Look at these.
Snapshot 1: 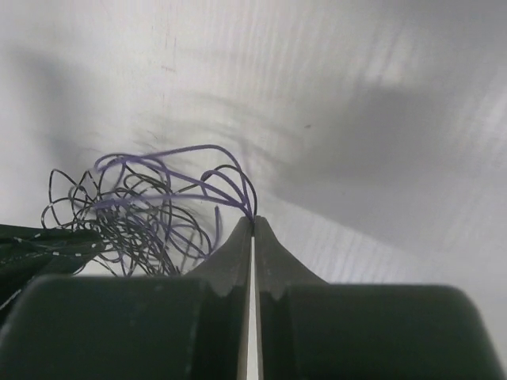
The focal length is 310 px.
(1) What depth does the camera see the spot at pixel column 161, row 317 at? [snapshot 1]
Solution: 30 millimetres
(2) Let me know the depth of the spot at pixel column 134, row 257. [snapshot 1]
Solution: 235 millimetres
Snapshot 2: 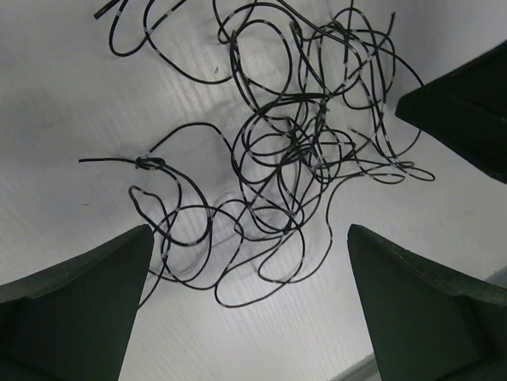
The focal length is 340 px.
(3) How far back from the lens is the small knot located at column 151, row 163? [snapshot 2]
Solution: 175 millimetres
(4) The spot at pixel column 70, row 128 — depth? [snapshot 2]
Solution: 158 millimetres
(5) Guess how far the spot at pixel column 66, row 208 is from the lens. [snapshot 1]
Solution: 270 millimetres
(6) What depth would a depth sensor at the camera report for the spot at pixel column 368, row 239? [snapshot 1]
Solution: 154 millimetres
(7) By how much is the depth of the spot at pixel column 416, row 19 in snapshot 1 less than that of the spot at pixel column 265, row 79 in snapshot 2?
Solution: 63 millimetres
